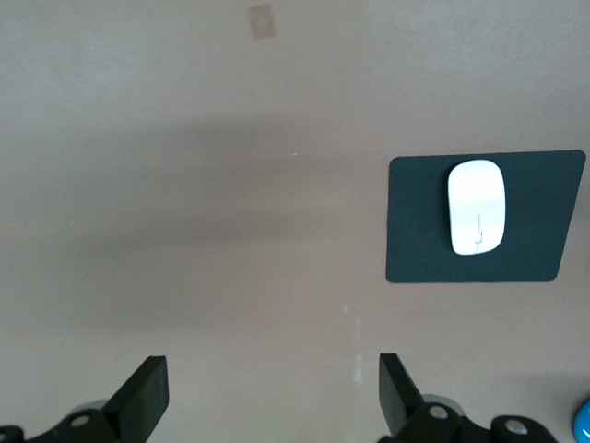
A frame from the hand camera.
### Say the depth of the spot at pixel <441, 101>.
368 mm.

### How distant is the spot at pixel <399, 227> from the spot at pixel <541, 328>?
239 mm.

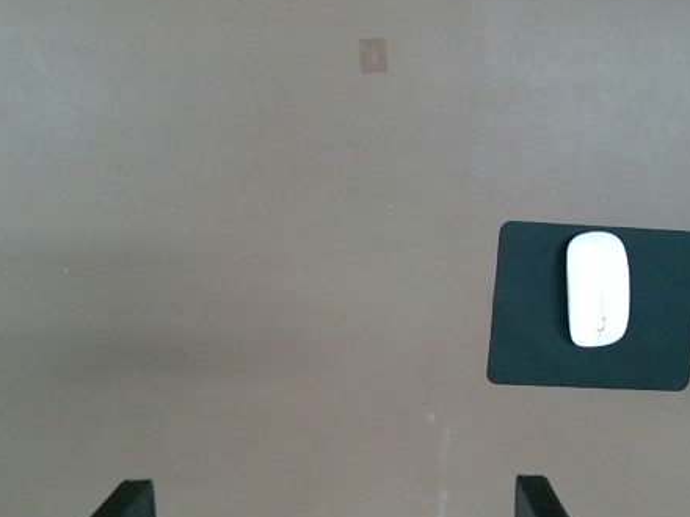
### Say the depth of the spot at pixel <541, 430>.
600 mm.

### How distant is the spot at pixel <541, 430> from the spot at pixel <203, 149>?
427 mm.

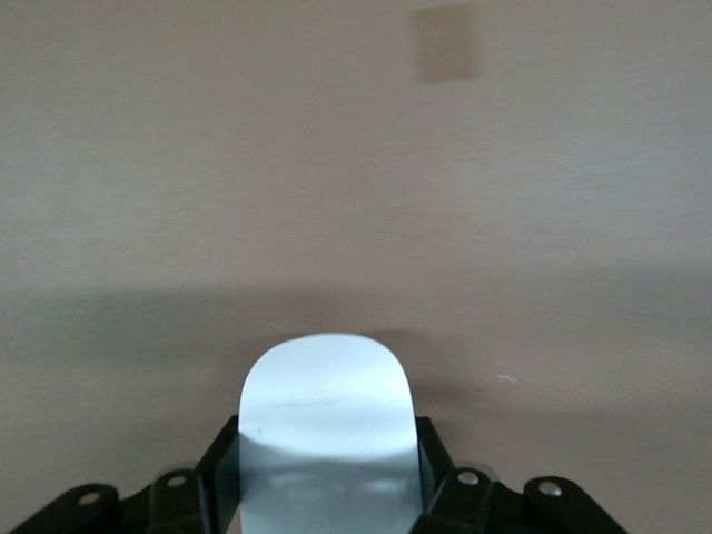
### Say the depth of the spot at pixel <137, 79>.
174 mm.

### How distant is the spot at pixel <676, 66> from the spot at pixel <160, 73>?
204 mm.

